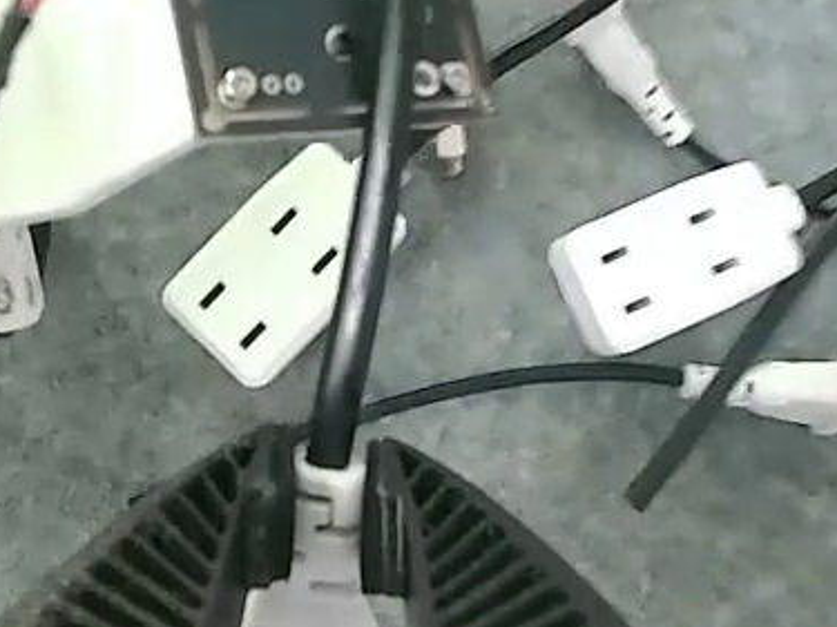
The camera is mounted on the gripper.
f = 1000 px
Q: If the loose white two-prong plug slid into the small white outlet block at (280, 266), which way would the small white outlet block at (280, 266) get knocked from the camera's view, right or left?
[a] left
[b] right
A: a
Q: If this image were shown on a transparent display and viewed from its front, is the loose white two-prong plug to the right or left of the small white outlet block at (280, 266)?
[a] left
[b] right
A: b
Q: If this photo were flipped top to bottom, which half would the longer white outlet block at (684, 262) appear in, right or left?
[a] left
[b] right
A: b
